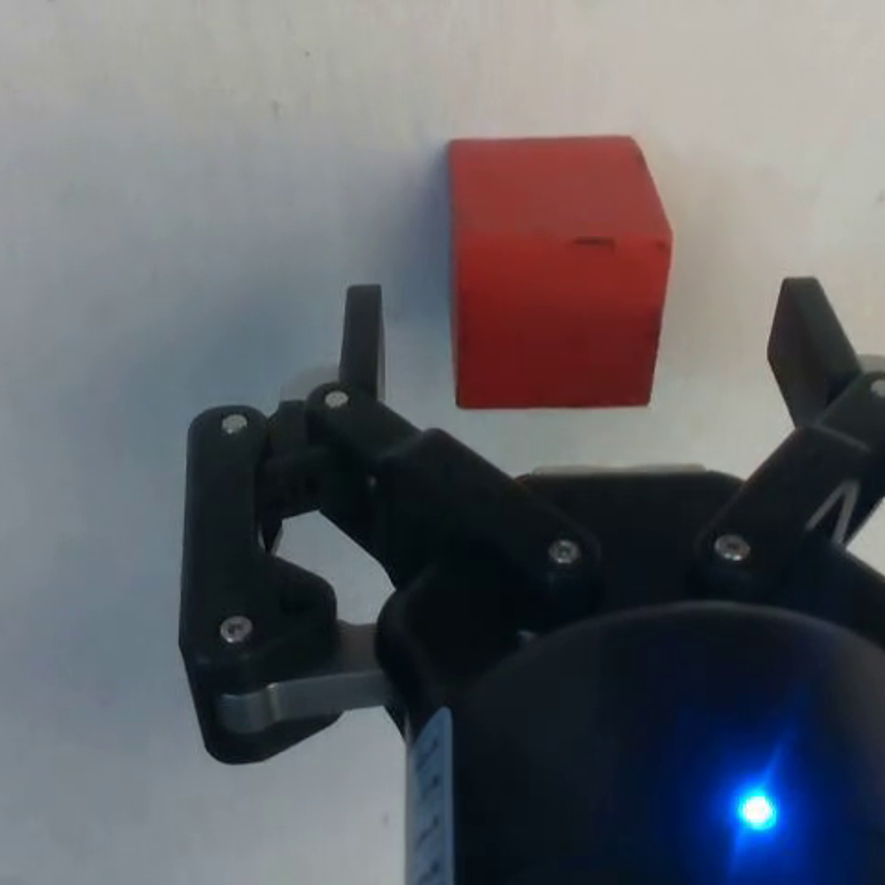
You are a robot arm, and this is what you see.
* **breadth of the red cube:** 5 cm
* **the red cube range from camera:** 25 cm
